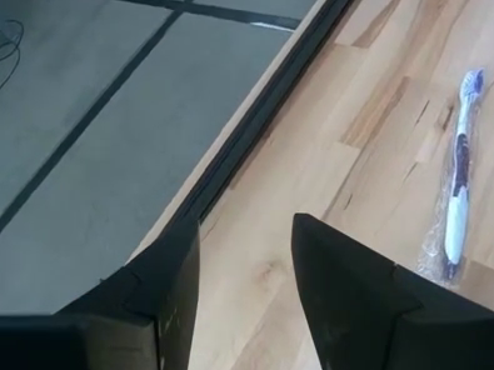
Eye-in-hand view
(1) What distance lies between the toothbrush @ (473, 81) and the tips of the gripper?
Solution: approximately 33.5 cm
